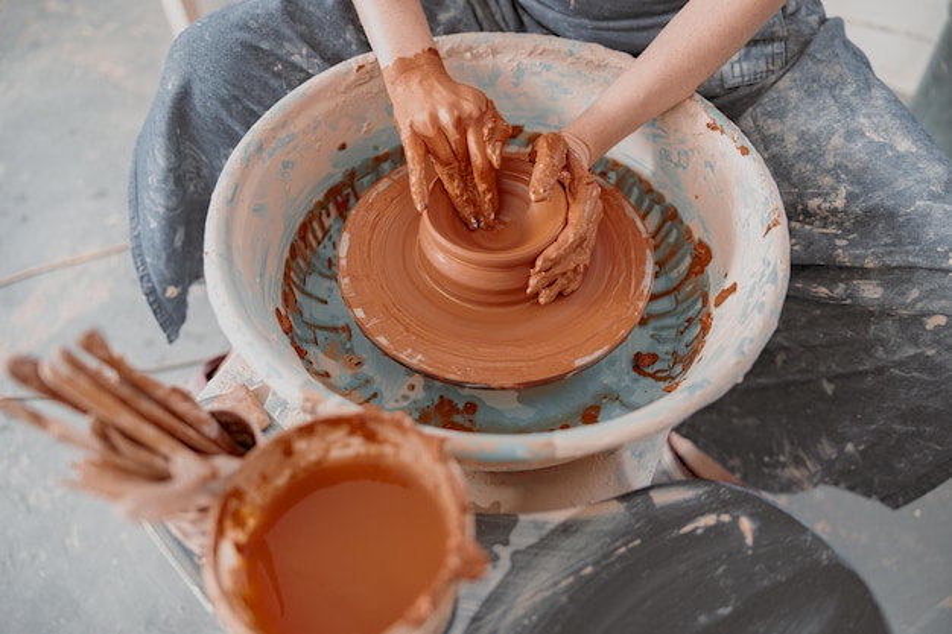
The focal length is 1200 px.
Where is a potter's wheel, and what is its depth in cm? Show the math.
Position in the image: (487, 315)
Endpoints: (338, 275), (642, 306)
Size in the image = sqrt((642 - 338)**2 + (306 - 275)**2) = 306 px
Real size ~ 28.3 cm
Distance from the camera = focal length * real size / size in the image = 1200 * 28.3 / 306 = 111.0 cm
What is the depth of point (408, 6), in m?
1.138
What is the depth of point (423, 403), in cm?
115.7
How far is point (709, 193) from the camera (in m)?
1.188
